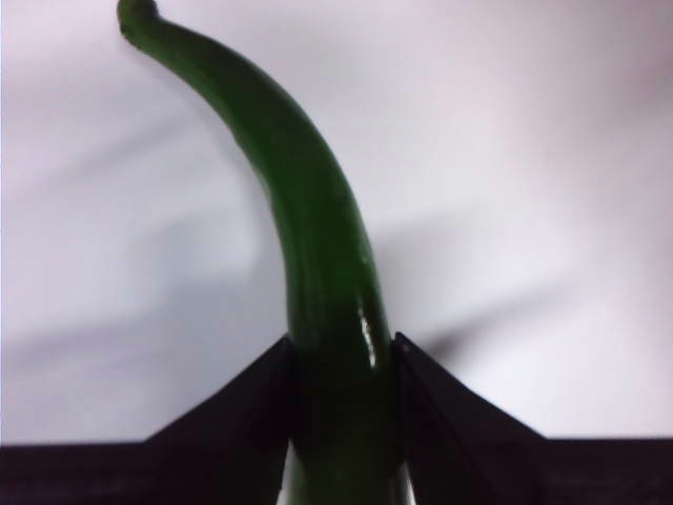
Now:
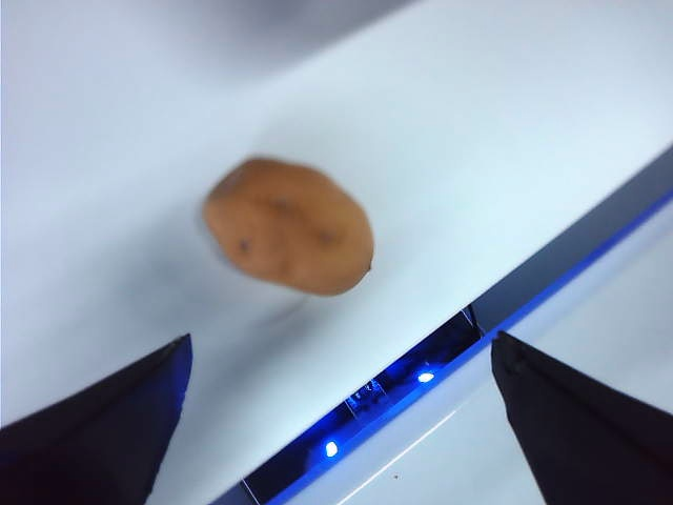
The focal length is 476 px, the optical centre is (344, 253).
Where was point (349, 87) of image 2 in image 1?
out of view
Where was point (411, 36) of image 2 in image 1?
out of view
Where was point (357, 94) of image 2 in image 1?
out of view
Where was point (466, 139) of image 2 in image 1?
out of view
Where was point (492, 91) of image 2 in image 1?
out of view
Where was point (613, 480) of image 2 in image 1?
on the gripper
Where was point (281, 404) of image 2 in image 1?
out of view
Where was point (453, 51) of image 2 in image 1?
out of view
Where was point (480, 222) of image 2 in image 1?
out of view
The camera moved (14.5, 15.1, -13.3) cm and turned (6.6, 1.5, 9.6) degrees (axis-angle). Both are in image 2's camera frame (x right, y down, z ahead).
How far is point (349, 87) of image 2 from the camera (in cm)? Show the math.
Same point in image 1: out of view, so can't triangulate
Depth: about 30.8 cm
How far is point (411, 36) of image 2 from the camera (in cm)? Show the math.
Same point in image 1: out of view, so can't triangulate
Depth: about 32.0 cm
